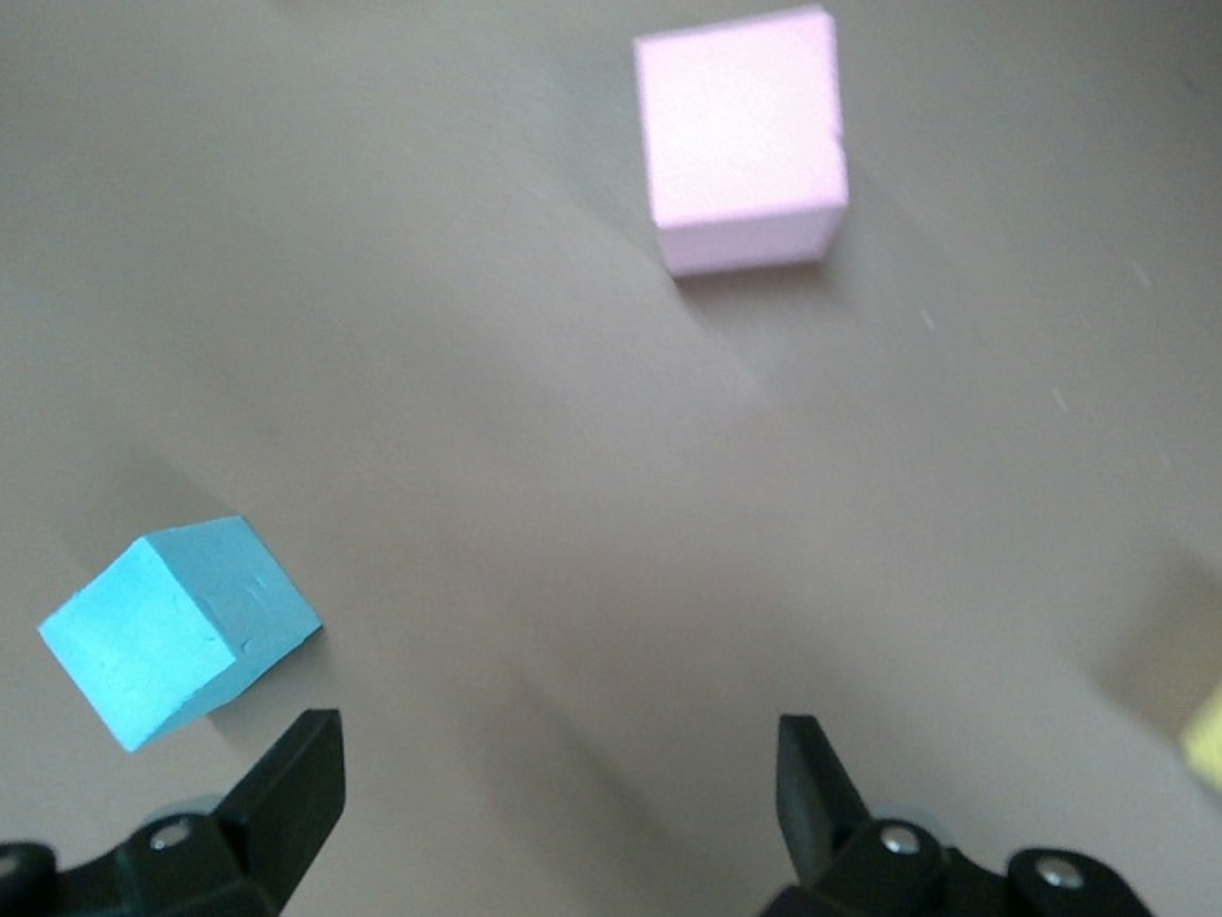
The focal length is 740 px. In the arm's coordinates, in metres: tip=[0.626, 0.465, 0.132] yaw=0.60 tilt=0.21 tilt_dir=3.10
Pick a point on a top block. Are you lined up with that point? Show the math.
Top block: at (739, 96)
Where the gripper would land: (643, 608)
Gap right in the picture ≈ 0.040 m
Gap up in the picture ≈ 0.175 m
Picture right, in the arm's axes = (cos(yaw), sin(yaw)) = (cos(0.60), sin(0.60)) = (0.825, 0.565)
Picture up, in the arm's axes = (-sin(yaw), cos(yaw)) = (-0.565, 0.825)
Move = gap right × picture right + gap up × picture up = 0.040 × (0.825, 0.565) + 0.175 × (-0.565, 0.825) = (-0.066, 0.167) m
Goal = tip + move = (0.626, 0.465) + (-0.066, 0.167) = (0.560, 0.632) m
Distance to move = √((-0.066)² + 0.167²) = 0.180 m
Lined up (within 0.02 m)? 0.180 ≥ 0.02, so no
